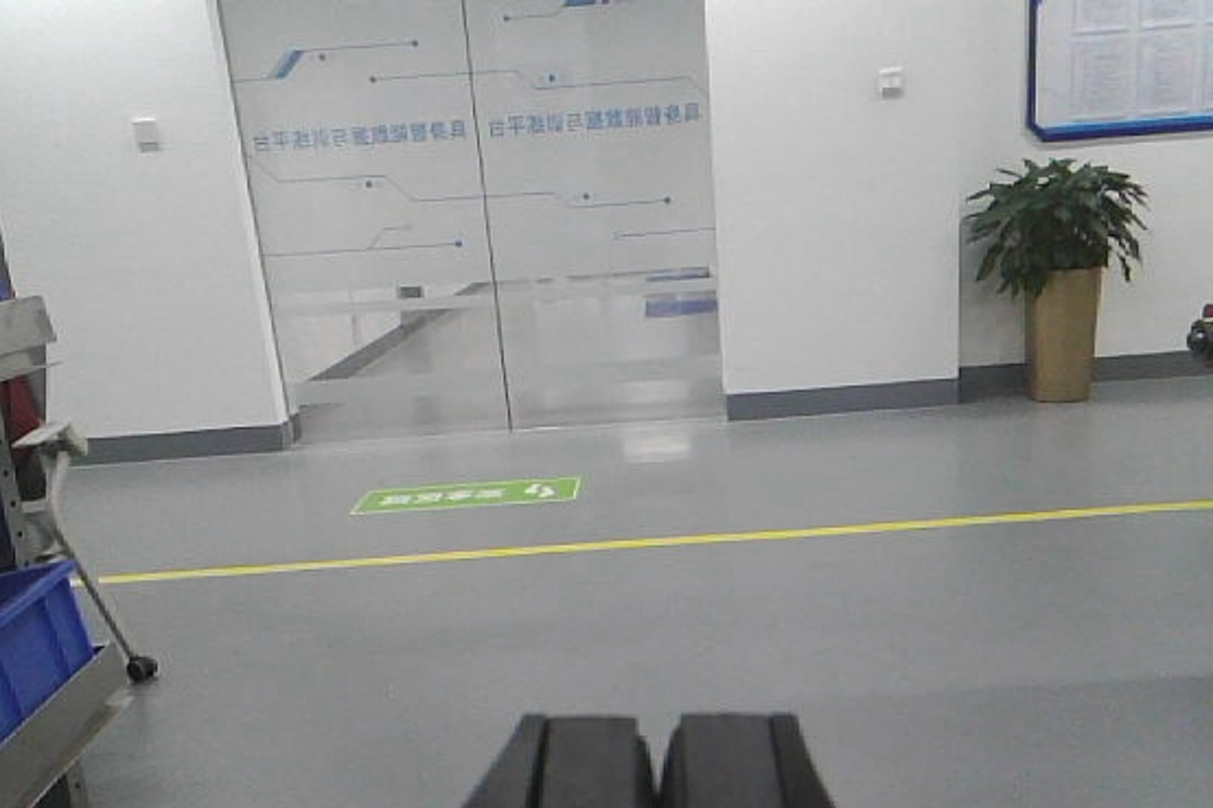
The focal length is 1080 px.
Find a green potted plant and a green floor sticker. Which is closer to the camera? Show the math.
Green potted plant: pixel (1058, 272), depth: about 417.3 cm
Green floor sticker: pixel (465, 498), depth: about 351.3 cm
Depths: 351.3 < 417.3
Closer to the camera: green floor sticker
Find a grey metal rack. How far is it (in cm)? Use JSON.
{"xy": [29, 754], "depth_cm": 143.9}
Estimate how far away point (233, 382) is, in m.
4.165
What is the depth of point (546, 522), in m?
3.223
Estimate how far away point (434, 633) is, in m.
2.480
